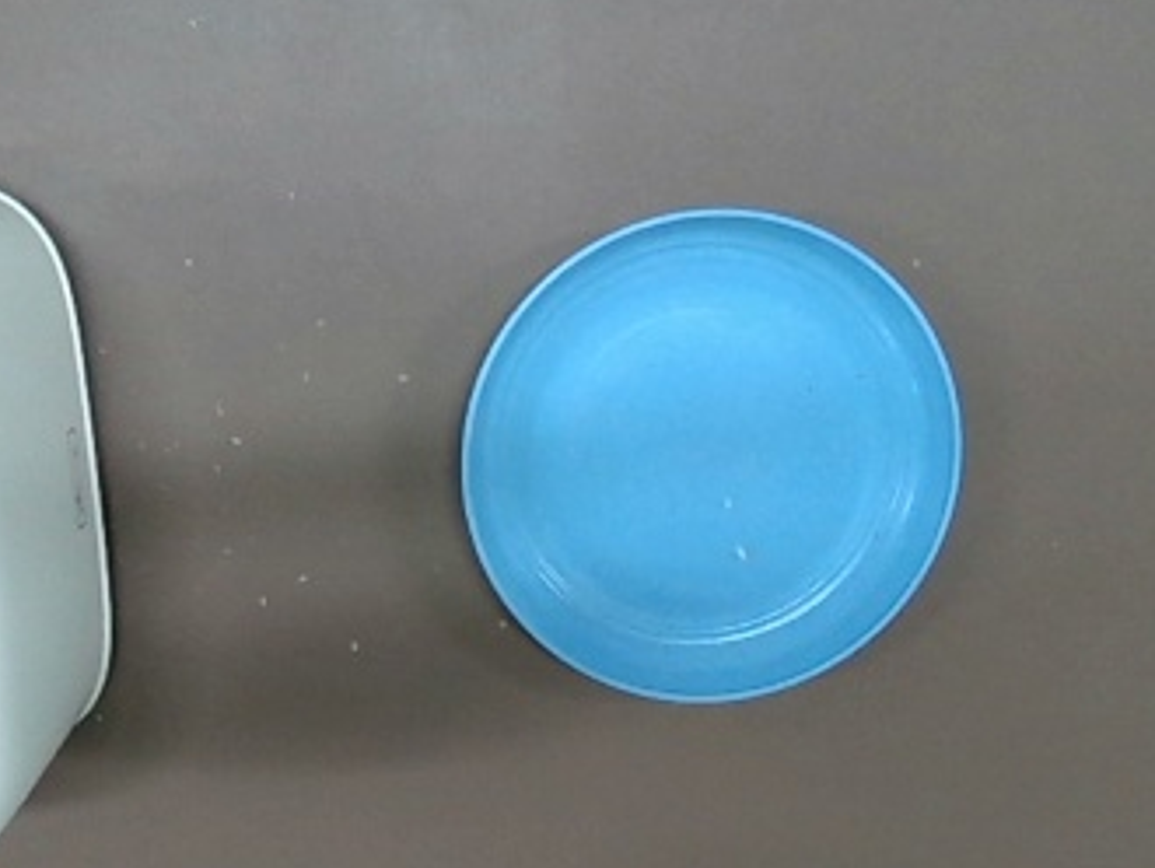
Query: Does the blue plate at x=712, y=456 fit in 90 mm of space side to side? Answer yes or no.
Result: No
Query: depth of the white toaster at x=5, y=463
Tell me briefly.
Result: The range from the camera to the white toaster at x=5, y=463 is 434 mm.
